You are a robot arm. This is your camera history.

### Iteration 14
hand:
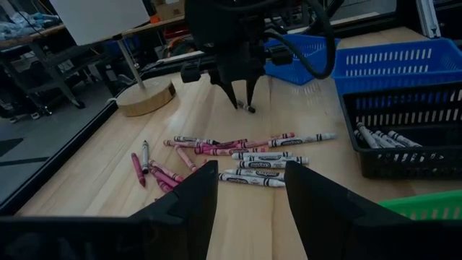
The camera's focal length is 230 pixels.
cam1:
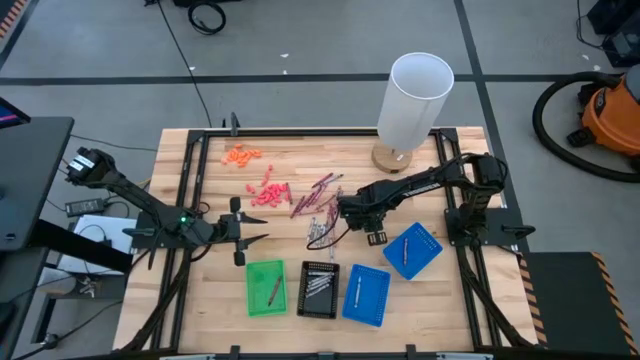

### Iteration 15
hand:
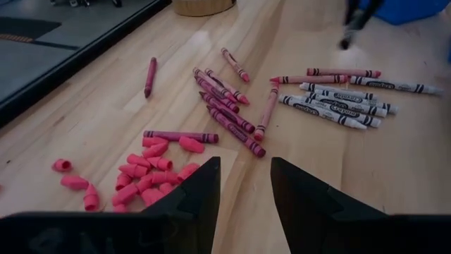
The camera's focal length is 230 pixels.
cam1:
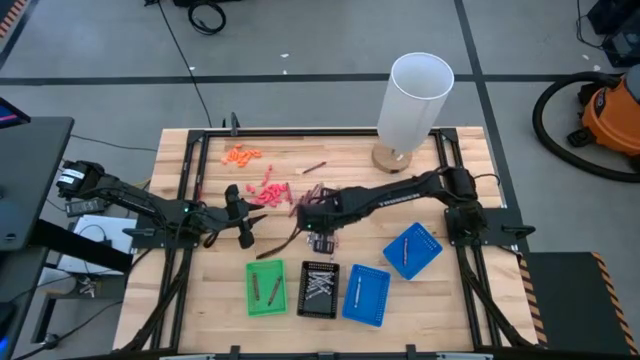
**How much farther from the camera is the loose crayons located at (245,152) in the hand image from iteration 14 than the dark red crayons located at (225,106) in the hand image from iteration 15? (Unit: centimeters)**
6.3

